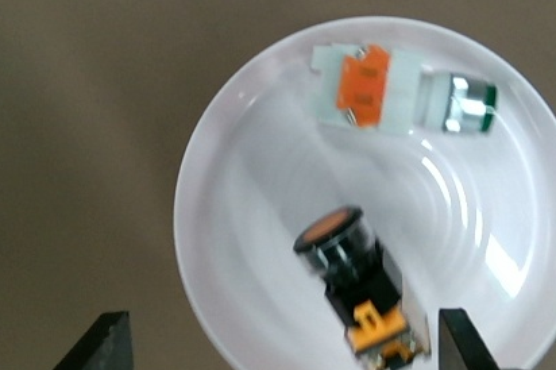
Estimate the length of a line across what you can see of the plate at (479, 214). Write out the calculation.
Actual span ≈ 18.5 cm
Edge pixels: (207, 333), (550, 110)
Apparent span = sqrt((550 - 207)^2 + (333 - 110)^2) = 409 px
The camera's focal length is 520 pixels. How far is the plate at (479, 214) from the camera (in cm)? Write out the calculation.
Depth = focal length * actual span / apparent span = 520 * 18.5 / 409 = 23.5 cm
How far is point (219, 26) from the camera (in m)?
0.264
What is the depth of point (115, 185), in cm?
26.7
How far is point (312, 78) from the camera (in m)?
0.249
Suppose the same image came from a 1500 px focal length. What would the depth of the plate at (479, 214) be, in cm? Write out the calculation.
Depth = focal length * actual span / apparent span = 1500 * 18.5 / 409 = 67.8 cm
